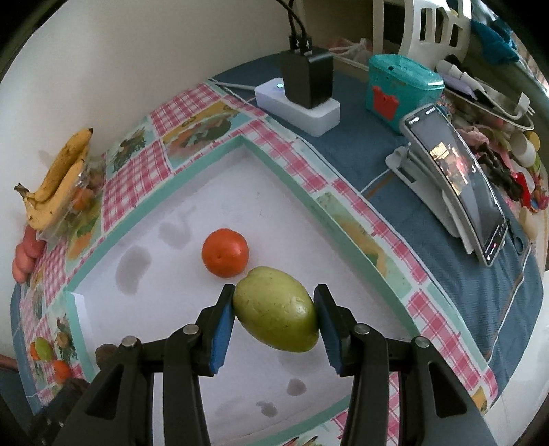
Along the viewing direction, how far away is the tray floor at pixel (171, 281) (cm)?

17.2 centimetres

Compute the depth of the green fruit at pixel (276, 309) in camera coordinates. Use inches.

3.7 inches

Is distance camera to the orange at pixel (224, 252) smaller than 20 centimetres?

Yep

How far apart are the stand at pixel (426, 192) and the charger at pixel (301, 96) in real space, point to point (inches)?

6.4 inches

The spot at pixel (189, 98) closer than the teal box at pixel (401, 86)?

Nope

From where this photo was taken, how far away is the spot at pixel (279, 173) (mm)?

169 millimetres

